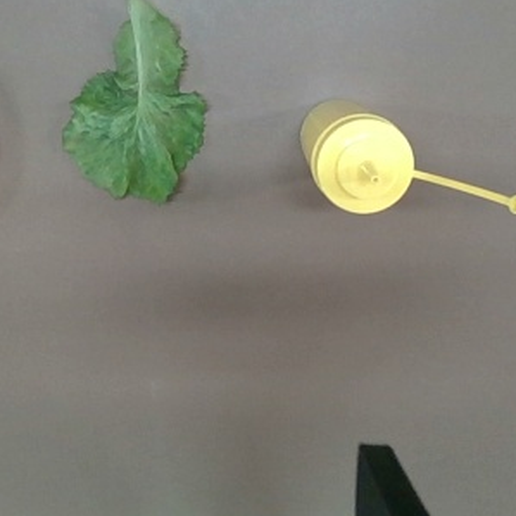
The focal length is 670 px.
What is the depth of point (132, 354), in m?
0.65
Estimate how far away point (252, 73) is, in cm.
57.5
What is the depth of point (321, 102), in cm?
56.8
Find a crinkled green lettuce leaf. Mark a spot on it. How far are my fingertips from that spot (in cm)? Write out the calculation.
Where the fingertips would meet: pixel (167, 460), depth ≈ 16.4 cm
Crinkled green lettuce leaf: pixel (132, 135), depth ≈ 57.8 cm
Ahead = object depth − fingertip depth = 57.8 − 16.4 = 41.4 cm
Right of the fingertips ≈ -5.8 cm
Down from the fingertips ≈ -13.0 cm
Straight-line distance = √(ahead² + right² + down²) = √(41.4² + (-5.8)² + (-13.0)²) = 43.8 cm
